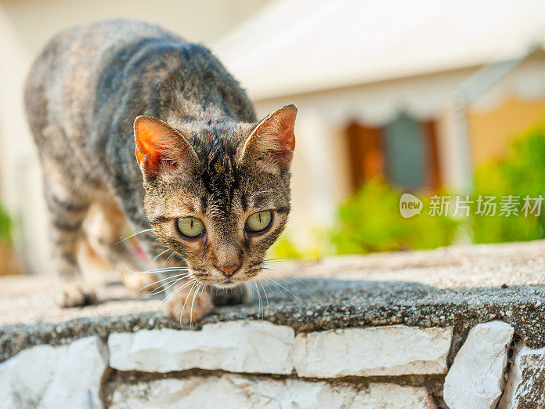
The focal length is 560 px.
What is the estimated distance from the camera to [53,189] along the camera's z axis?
2564 millimetres

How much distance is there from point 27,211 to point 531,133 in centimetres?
630

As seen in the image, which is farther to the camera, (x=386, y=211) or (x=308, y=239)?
(x=308, y=239)

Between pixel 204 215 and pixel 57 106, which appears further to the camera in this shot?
pixel 57 106

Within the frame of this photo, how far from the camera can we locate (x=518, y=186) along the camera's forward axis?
12.7 ft

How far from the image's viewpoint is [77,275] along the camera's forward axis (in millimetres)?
2624

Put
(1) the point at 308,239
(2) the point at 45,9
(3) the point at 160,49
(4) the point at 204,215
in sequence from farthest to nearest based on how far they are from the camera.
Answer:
1. (2) the point at 45,9
2. (1) the point at 308,239
3. (3) the point at 160,49
4. (4) the point at 204,215

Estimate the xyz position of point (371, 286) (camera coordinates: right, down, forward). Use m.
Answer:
(0.36, 0.29, 2.02)

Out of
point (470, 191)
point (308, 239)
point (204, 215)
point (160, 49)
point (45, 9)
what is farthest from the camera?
point (45, 9)

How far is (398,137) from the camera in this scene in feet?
24.8

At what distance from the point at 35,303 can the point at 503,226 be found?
115 inches

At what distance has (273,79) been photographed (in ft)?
16.2

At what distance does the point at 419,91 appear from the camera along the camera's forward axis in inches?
179

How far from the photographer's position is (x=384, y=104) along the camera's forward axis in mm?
4699

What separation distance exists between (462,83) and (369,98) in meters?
0.73

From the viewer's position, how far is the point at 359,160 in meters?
7.50

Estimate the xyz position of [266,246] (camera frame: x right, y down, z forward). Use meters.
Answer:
(-0.02, 0.13, 1.72)

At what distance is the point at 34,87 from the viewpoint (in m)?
2.66

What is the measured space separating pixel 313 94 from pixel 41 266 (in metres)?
4.99

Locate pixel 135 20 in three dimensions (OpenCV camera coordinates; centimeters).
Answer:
(-65, -86, 263)

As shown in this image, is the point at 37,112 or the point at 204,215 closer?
the point at 204,215

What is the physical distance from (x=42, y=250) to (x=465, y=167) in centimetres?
597

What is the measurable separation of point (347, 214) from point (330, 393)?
9.94ft
